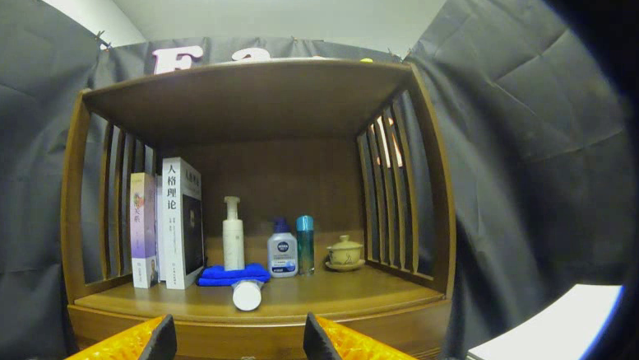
What's nearer the camera in this picture, the blue cloth at [233, 274] or the white pump bottle at [233, 234]? Tell me briefly.
Answer:
The blue cloth is nearer.
Is the small lidded pot at [344, 253] less than 30cm from the camera?
Answer:
nope
Need depth of the small blue-capped bottle at [281, 250] from the camera. Tell me briefly.
Answer:
Looks like 51.3cm.
The drawer at [241, 345] vs the countertop at [356, 297]: is the first one farther from the camera?
Answer:
nope
